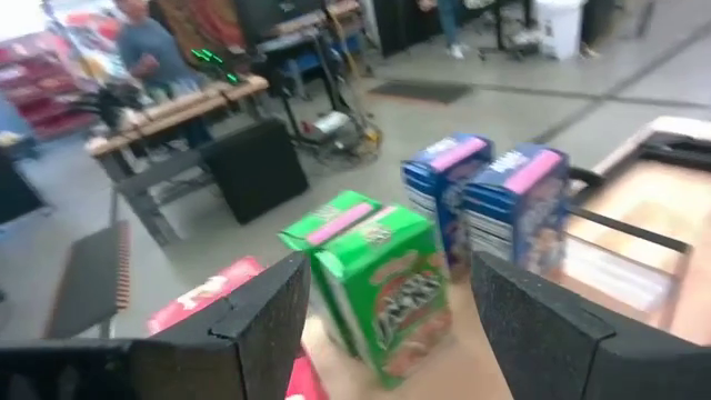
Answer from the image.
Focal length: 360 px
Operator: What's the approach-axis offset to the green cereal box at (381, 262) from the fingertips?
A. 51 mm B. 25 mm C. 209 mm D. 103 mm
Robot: D
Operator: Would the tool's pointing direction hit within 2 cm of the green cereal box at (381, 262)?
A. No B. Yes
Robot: A
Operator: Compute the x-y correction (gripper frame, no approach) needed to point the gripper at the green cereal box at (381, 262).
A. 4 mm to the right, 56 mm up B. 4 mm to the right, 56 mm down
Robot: B
